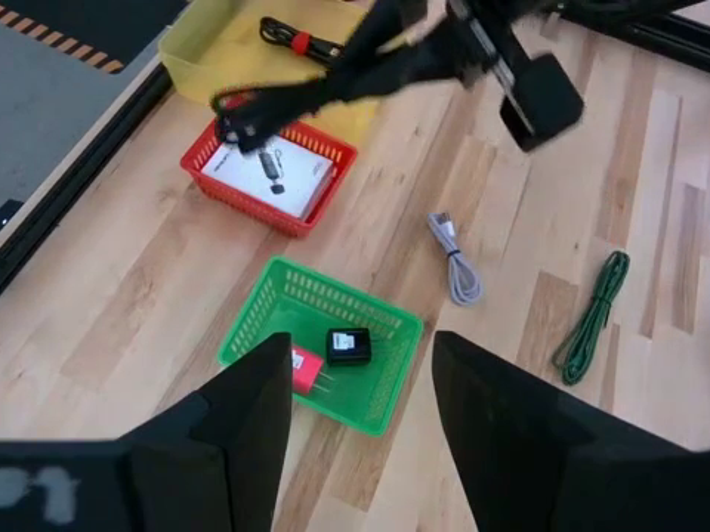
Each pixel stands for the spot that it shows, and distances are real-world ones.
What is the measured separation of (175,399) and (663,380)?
492mm

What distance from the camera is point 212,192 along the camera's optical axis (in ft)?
1.648

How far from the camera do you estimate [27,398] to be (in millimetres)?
404

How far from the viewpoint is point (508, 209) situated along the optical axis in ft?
1.903

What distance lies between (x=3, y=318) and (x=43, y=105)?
1.375 metres

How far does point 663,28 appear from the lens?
29.81 inches

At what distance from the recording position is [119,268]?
469mm

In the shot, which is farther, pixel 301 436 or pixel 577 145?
pixel 577 145

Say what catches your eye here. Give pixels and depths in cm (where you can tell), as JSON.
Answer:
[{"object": "white card", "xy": [269, 175], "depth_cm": 50.3}, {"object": "black-and-red cable", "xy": [301, 36]}]

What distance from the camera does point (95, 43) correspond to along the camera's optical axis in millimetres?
1633

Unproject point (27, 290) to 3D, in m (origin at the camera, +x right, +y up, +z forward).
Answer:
(-0.320, -0.024, 0.444)

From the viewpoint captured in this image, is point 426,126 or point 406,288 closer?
point 406,288

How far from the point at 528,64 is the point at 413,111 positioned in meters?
0.393

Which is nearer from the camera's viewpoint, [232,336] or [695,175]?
[232,336]

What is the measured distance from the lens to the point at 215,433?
61 millimetres

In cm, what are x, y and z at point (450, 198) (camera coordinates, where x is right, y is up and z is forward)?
(11.1, 7.9, 57.3)

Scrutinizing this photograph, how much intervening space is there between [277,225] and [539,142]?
0.985ft

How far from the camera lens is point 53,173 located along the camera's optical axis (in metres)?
0.489
